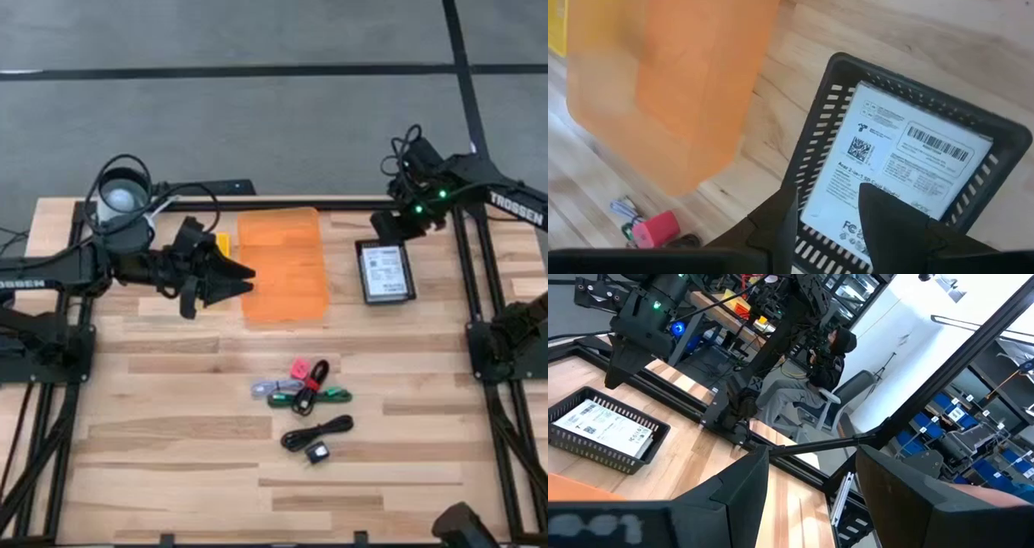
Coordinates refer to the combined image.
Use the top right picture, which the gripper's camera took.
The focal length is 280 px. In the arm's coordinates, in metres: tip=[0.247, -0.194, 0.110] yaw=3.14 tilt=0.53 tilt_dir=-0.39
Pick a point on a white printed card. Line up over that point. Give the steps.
White printed card: pixel (899, 164)
Going straight down, the gripper lands at: (882, 155)
Offset right in the picture ≈ 0.012 m
Offset up in the picture ≈ -0.006 m
Picture right, in the arm's axes = (cos(yaw), sin(yaw)) = (cos(3.14), sin(3.14)) = (-1.000, 0.002)
Picture up, in the arm's axes = (-sin(yaw), cos(yaw)) = (-0.002, -1.000)
Move = offset right * picture right + offset up * picture up = 0.012 * (-1.000, 0.002) + (-0.006) * (-0.002, -1.000) = (-0.012, 0.006) m
New position = tip + move = (0.247, -0.194) + (-0.012, 0.006) = (0.235, -0.188) m
Distance to move = sqrt((-0.012)^2 + 0.006^2) = 0.013 m
Lined up already (within 0.02 m)? 0.013 < 0.02, so yes
